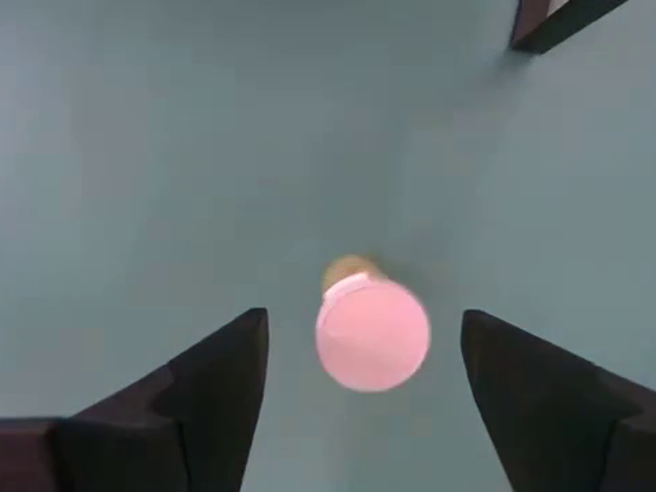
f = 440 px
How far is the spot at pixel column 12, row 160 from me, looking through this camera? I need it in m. 0.147 meters
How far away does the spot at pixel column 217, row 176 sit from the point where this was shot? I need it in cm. 14.9 centimeters
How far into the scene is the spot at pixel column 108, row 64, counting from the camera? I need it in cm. 14.5 centimeters
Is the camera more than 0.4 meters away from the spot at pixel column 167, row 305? nope
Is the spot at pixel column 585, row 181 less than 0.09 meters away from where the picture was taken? nope
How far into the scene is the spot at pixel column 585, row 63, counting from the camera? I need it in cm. 14.9 centimeters
